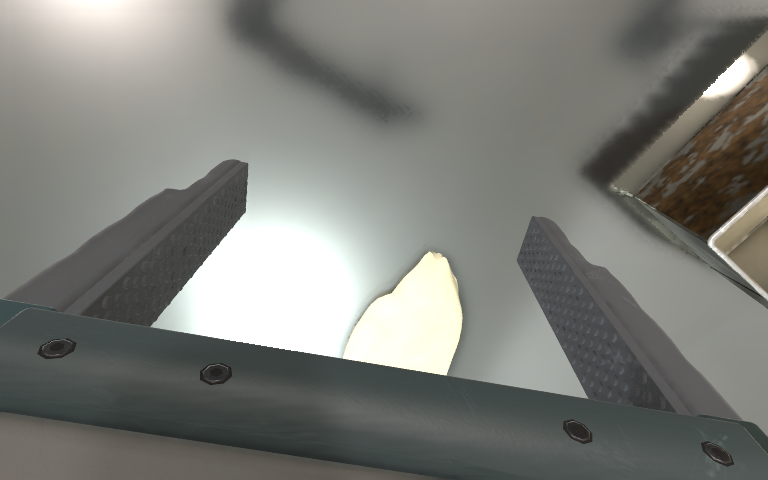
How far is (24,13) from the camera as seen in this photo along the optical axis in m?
0.464

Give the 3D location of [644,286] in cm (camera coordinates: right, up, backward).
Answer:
(32.9, -5.9, -57.1)

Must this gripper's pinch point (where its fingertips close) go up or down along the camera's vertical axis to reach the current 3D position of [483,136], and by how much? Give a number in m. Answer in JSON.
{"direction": "up", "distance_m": 0.104}

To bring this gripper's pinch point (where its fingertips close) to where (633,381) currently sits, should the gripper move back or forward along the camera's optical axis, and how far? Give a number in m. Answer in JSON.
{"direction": "back", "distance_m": 0.092}

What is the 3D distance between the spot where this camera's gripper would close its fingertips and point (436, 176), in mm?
326

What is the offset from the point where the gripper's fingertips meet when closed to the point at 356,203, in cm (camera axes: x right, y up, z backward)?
(-3.4, 3.1, -32.6)

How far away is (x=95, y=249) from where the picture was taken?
0.114m

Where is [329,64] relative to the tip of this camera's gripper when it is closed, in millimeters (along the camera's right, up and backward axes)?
(-60, 174, -272)

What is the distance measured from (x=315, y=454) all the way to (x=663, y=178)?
1.816 feet

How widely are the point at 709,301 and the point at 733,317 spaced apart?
44 millimetres

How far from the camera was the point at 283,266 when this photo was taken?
56.3cm

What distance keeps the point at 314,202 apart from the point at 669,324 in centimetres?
48.4

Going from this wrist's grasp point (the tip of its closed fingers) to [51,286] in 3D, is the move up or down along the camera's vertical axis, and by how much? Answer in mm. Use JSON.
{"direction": "down", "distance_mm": 22}

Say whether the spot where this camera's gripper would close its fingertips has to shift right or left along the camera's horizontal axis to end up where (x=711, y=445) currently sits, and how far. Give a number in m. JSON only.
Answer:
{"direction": "right", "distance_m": 0.053}

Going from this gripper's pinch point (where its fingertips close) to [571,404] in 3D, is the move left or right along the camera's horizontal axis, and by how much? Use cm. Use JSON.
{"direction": "right", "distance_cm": 3.1}

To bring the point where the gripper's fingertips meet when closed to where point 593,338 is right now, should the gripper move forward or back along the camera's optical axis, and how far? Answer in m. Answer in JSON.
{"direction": "back", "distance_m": 0.070}

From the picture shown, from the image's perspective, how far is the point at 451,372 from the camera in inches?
24.33

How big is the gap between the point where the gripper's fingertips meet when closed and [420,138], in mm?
318

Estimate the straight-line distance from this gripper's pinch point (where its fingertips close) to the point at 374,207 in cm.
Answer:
32.9

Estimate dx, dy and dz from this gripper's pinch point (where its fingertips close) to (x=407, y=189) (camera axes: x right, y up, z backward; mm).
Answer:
(26, 47, -320)
